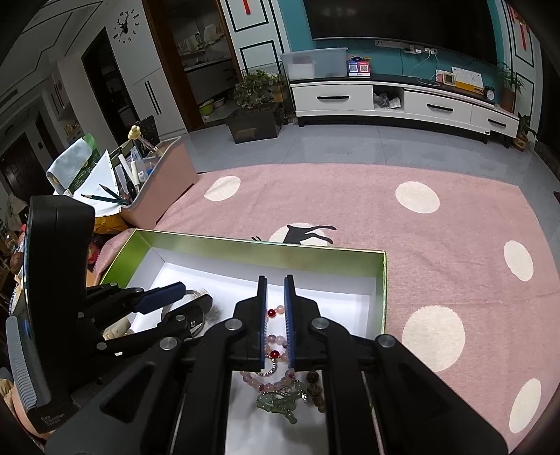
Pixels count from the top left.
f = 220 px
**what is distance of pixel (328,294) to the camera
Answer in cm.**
20.0 centimetres, roughly.

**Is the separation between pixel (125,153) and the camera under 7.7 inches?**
Nope

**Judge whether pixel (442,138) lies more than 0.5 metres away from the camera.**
Yep

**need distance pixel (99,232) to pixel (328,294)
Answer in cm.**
approx 41.9 centimetres

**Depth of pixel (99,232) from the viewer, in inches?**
Pixel (99,232) sits about 12.5 inches away.

